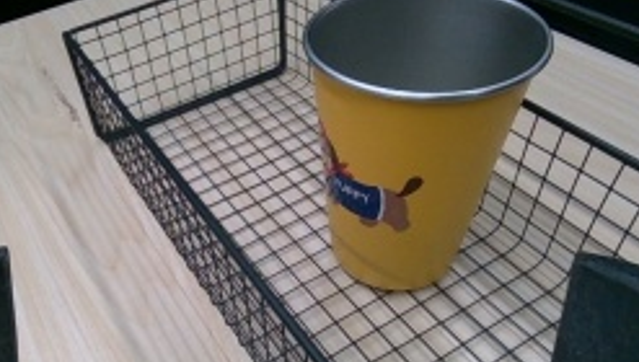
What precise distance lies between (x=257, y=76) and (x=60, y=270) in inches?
7.79

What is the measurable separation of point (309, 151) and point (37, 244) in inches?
6.59

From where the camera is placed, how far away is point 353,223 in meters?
0.241

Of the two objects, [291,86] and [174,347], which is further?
[291,86]

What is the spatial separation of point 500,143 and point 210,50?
28.9 cm

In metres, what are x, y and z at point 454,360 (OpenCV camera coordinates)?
(0.055, 0.076, 0.241)

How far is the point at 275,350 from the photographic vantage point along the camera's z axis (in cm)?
24.2

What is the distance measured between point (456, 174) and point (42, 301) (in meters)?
0.201

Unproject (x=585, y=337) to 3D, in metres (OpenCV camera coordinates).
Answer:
(0.038, 0.023, 0.086)

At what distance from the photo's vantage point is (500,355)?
24.4cm

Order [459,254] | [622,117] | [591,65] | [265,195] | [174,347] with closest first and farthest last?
[174,347] → [459,254] → [265,195] → [622,117] → [591,65]

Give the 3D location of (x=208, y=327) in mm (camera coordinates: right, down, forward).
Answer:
(-51, 68, 251)

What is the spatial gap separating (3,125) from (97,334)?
20.6 centimetres

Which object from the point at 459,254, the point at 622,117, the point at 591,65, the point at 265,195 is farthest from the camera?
the point at 591,65

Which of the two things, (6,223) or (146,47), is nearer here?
(6,223)

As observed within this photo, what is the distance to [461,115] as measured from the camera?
7.45 inches

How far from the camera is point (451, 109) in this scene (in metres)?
0.187

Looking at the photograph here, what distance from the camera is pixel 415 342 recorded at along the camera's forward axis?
0.248m

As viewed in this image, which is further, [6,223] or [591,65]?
[591,65]

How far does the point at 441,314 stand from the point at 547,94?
0.648ft

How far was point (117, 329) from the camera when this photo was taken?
9.75 inches

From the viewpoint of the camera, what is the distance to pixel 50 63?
0.435 m

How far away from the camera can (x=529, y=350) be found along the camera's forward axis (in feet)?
0.810
